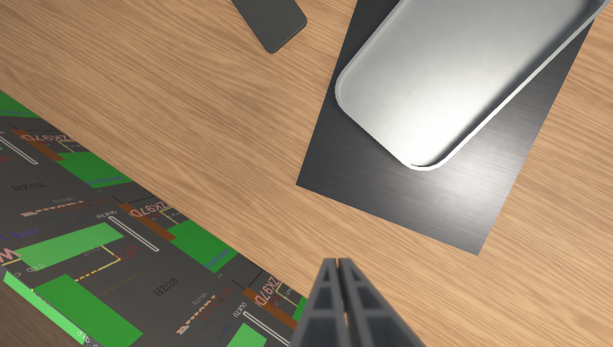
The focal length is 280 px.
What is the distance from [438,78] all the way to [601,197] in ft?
0.77

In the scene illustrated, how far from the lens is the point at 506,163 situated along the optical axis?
35.0 centimetres

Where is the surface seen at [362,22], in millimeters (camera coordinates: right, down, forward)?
(73, -196, 368)

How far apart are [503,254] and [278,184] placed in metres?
0.32

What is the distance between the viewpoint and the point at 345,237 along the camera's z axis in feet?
1.34

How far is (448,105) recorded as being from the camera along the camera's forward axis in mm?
354

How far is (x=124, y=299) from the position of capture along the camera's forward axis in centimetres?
40.8

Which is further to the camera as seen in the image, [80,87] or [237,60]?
[80,87]

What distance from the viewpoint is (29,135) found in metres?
0.64

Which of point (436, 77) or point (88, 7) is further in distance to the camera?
point (88, 7)

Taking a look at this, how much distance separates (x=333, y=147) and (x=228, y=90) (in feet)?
0.59

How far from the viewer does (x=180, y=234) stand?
60.0cm

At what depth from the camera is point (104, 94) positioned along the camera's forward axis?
0.47 metres

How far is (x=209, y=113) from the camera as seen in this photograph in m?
0.43

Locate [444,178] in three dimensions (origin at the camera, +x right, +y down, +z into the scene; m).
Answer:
(0.180, 0.006, 0.368)

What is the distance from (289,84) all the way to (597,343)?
51.7 cm
